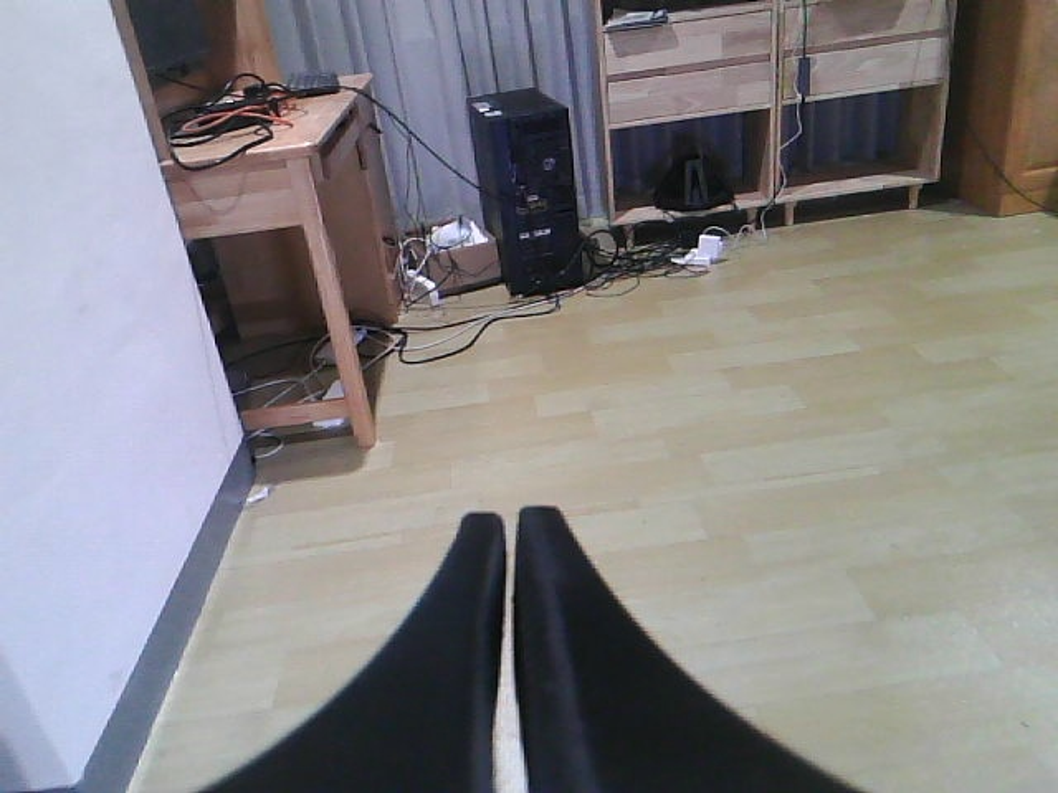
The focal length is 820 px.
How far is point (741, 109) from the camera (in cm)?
280.7
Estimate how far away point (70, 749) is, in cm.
98.7
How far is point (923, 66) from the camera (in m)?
2.77
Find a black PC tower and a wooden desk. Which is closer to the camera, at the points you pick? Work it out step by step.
Black PC tower: pixel (529, 189), depth ≈ 256.8 cm
Wooden desk: pixel (265, 157), depth ≈ 167.9 cm
Comparison: 167.9 < 256.8
Closer to the camera: wooden desk
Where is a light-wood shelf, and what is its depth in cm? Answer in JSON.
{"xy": [769, 98], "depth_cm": 278.7}
